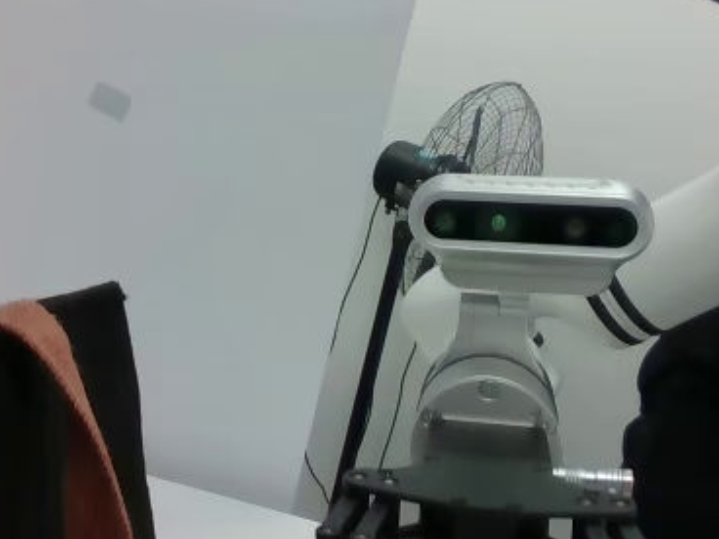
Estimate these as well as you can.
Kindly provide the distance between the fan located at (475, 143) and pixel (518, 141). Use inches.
4.1
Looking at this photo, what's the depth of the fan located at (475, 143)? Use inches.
116.2
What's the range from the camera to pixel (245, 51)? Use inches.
33.9
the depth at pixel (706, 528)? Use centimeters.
94.0
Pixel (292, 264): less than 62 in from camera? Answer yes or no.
yes
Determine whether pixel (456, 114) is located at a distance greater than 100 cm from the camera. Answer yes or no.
yes
